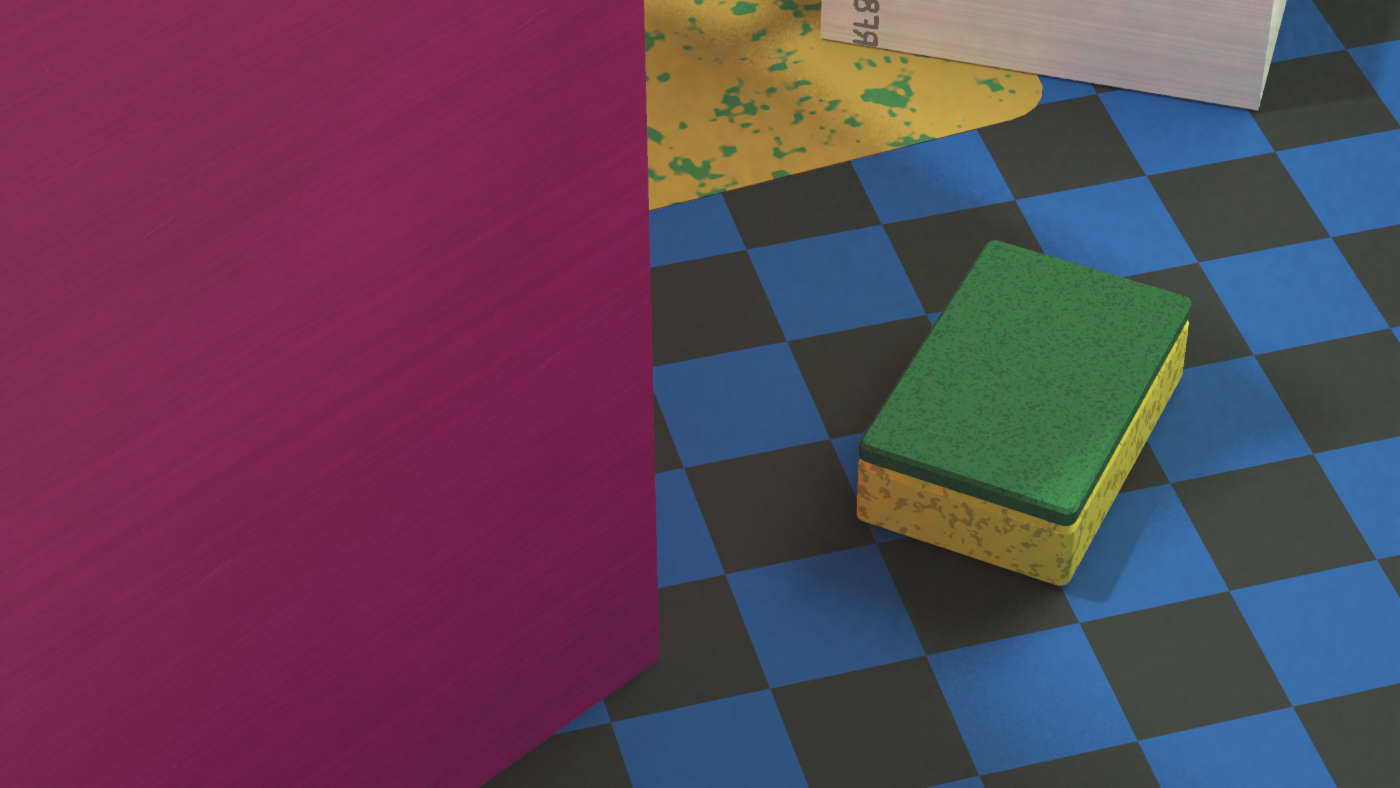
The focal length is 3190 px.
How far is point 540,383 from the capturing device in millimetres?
676

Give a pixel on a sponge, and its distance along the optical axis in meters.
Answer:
(1023, 411), 0.790 meters

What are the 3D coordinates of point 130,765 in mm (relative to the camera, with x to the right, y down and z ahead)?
(-114, 75, 641)

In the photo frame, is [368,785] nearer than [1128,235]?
Yes

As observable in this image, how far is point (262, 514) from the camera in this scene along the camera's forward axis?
63.1cm

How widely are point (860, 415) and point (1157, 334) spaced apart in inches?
3.13

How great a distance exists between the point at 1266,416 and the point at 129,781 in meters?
0.33

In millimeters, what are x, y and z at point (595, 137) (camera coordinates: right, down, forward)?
(-21, -52, 646)

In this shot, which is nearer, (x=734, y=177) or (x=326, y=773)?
(x=326, y=773)

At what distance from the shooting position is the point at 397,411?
2.117 ft

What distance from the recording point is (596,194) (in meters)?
0.66

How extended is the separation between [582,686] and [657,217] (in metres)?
0.18

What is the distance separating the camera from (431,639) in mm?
695

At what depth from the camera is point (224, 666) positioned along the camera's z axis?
25.47 inches

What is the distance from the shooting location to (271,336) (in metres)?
0.61

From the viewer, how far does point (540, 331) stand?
2.186 feet

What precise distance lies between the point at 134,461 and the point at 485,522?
0.11 meters

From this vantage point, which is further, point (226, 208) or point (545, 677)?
point (545, 677)
